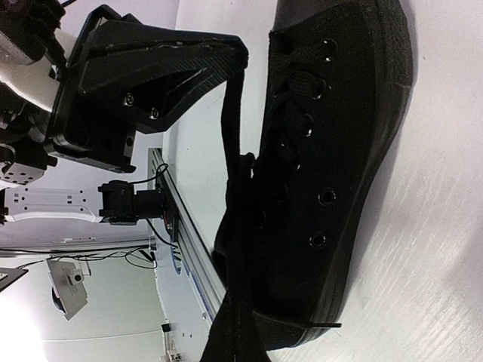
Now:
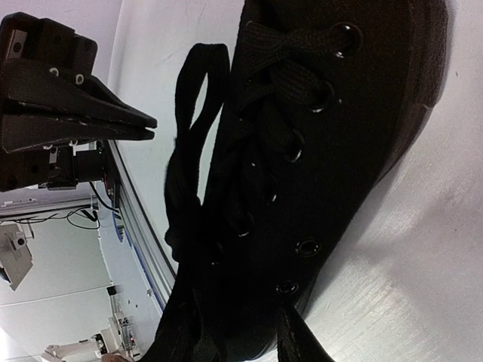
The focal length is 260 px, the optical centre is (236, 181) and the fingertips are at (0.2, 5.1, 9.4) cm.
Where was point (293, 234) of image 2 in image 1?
[314, 187]
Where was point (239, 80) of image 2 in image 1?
[270, 95]
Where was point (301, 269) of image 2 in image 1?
[327, 221]
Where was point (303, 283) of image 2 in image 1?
[332, 238]
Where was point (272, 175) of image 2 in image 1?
[296, 149]
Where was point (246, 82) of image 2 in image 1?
[274, 96]
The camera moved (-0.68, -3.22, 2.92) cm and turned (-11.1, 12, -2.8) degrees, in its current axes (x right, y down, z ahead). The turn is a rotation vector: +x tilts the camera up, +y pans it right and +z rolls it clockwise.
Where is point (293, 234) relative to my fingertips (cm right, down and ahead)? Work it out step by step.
Same point in image 1: (314, 187)
Lens distortion: small
Corrected for the turn = (314, 187) rotated by (11.1, -12, 2.8) degrees = (259, 139)
Shift in y = 139 - 234 = -95 px
Pixels from centre = 139 - 181 = -42 px
Depth = (focal length × move down - pixels from centre × move ahead) / shift = (260 × (-3.22) - (-42) × 2.92) / (-95) = (-837.2 - (-122.64)) / (-95) = -714.56 / (-95) = 7.5 cm
Right of the camera = (x - centre x) × depth / focal length = (293 - 236) × 7.5 / 260 = 1.6 cm
Down from the camera = (y - centre y) × depth / focal length = (234 - 181) × 7.5 / 260 = 1.5 cm
Offset = (right, down, depth) - fingertips = (1.6, 1.5, 7.5) - (0.2, 5.1, 9.4) = (1.4, -3.6, -1.9) cm
Between the fingers? no
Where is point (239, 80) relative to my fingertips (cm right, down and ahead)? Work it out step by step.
Same point in image 1: (270, 95)
Lens distortion: small
Corrected for the turn = (270, 95) rotated by (11.1, -12, 2.8) degrees = (222, 36)
Shift in y = 36 - 80 = -44 px
Pixels from centre = 36 - 181 = -145 px
Depth = (focal length × move down - pixels from centre × move ahead) / shift = (260 × (-3.22) - (-145) × 2.92) / (-44) = (-837.2 - (-423.4)) / (-44) = -413.8 / (-44) = 9.4 cm
Right of the camera ≈ 0.1 cm
Down from the camera ≈ -3.9 cm
Offset = (right, down, depth) - fingertips = (0.1, -3.9, 9.4) - (0.2, 5.1, 9.4) = (-0.1, -9.0, 0.0) cm
Between the fingers? no
